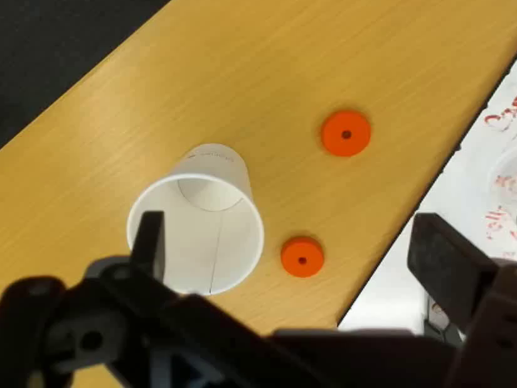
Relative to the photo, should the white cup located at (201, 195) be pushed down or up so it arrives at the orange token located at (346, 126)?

up

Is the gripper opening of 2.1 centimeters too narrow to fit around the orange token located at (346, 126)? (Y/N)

Y

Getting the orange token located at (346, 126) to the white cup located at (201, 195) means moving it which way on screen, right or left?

left

